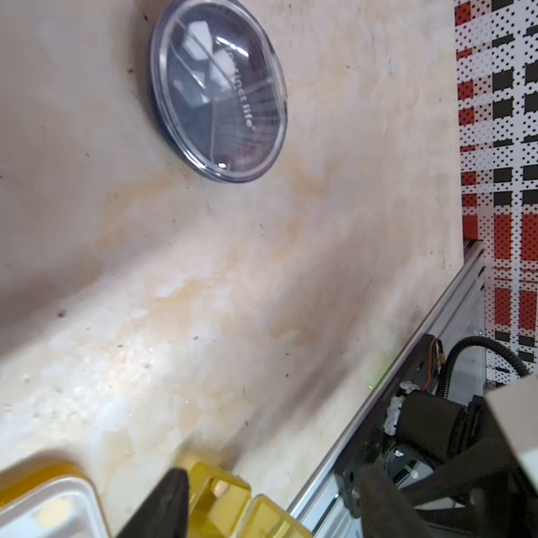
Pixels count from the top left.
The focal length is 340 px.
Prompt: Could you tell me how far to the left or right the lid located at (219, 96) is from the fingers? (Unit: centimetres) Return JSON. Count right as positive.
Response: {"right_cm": -2.4}

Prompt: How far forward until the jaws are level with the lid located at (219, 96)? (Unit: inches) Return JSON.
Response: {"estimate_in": 4.5}

